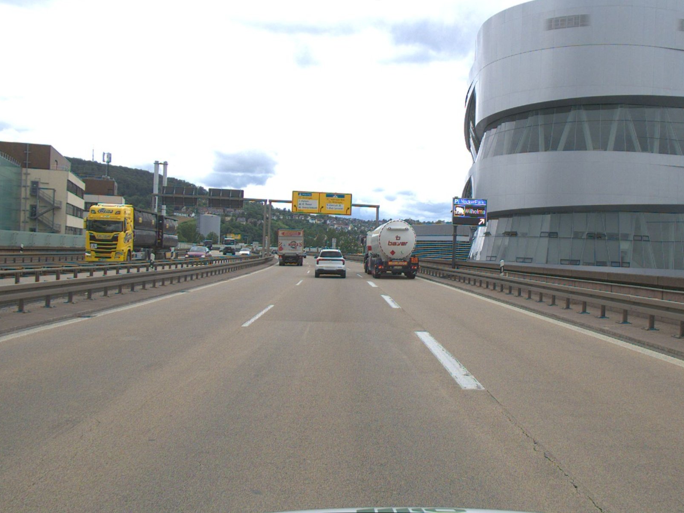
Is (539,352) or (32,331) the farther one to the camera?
(32,331)

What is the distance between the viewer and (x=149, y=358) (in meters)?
9.87

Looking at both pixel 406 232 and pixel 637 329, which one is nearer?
pixel 637 329

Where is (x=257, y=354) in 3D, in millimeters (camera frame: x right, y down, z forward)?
(-1269, 1396, 10415)

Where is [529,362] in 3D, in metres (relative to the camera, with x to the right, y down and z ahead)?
(2.70, 1.45, 9.84)

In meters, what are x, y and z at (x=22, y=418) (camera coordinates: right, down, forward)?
(-2.89, 1.40, 6.40)

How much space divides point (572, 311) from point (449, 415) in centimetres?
1201

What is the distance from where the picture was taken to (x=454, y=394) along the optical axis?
24.7 feet

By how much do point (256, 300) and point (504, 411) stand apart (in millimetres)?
15566

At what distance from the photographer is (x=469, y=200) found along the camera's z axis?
41.5 meters

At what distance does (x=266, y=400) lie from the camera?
282 inches

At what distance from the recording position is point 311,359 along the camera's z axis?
9931mm

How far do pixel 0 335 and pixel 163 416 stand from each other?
7254 mm

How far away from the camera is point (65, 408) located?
6793 millimetres

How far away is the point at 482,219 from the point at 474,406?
35.4m

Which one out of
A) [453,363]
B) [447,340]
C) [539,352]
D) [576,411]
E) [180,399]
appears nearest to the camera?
[576,411]

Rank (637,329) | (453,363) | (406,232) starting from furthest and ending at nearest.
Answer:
1. (406,232)
2. (637,329)
3. (453,363)

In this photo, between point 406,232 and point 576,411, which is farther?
point 406,232

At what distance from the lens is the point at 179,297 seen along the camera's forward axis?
2226 centimetres

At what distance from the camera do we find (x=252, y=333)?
42.4 feet

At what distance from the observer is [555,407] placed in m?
6.93

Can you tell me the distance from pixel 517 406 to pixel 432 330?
6.97 m

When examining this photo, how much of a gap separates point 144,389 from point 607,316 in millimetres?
12028
